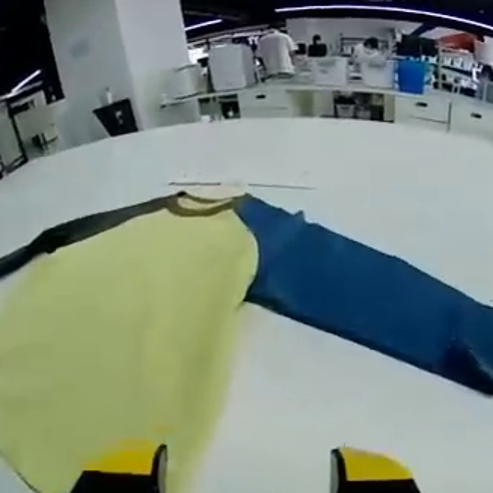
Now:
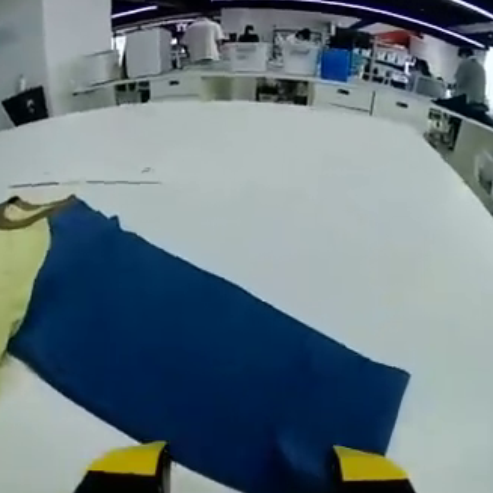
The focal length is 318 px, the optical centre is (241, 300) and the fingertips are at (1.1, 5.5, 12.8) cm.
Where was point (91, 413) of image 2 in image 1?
[354, 342]
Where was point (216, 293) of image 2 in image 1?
[389, 264]
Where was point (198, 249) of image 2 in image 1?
[367, 237]
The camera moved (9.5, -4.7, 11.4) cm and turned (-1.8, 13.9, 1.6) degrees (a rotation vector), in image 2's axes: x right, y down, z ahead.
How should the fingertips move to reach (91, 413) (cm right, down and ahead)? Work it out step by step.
Match in image 1: (354, 342)
Lens distortion: too large to triangulate
Depth ≈ 15.3 cm
Right of the camera ≈ -8.3 cm
Down from the camera ≈ 6.2 cm
From the fingertips = (right, down, depth) - fingertips = (-8.3, 6.2, 15.3) - (1.1, 5.5, 12.8) = (-9.4, 0.7, 2.5) cm
Between the fingers? no
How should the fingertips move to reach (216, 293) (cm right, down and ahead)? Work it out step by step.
Match in image 1: (389, 264)
Lens distortion: too large to triangulate
Depth ≈ 21.9 cm
Right of the camera = (x - centre x) · depth / focal length = (216 - 241) · 21.9 / 318 = -1.7 cm
Down from the camera = (y - centre y) · depth / focal length = (293 - 300) · 21.9 / 318 = -0.5 cm
From the fingertips = (right, down, depth) - fingertips = (-1.7, -0.5, 21.9) - (1.1, 5.5, 12.8) = (-2.8, -6.0, 9.1) cm
Between the fingers? no
